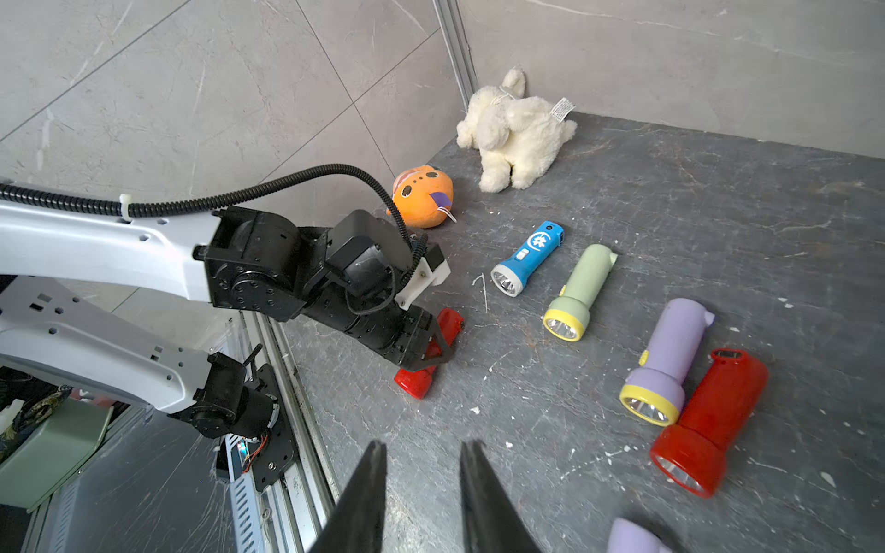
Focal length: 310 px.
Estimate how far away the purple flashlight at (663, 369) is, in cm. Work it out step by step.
Physical size: about 12.3 cm
Edges: (643, 419), (692, 300)
Size in the image = sqrt((692 - 643)^2 + (419 - 300)^2) = 129 px
Depth = focal length * physical size / size in the image = 310 * 12.3 / 129 = 29.6 cm
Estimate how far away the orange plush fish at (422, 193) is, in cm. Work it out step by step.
Physical size: about 10.5 cm
Edges: (417, 167), (430, 227)
Size in the image = sqrt((430 - 417)^2 + (227 - 167)^2) = 61 px
Depth = focal length * physical size / size in the image = 310 * 10.5 / 61 = 53.4 cm
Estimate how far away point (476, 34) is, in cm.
68.3
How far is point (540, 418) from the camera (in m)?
0.35
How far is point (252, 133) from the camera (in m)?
0.60
